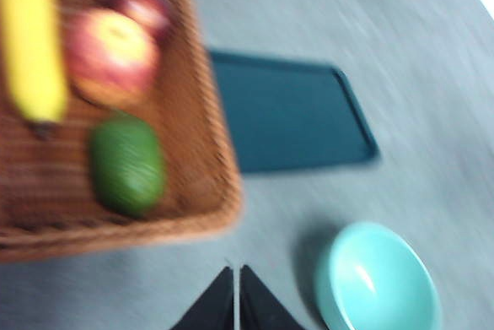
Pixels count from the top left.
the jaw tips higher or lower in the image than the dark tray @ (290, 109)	lower
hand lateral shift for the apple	4 inches left
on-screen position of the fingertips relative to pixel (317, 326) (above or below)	above
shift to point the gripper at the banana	6 inches left and 2 inches up
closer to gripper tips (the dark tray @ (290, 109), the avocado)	the avocado
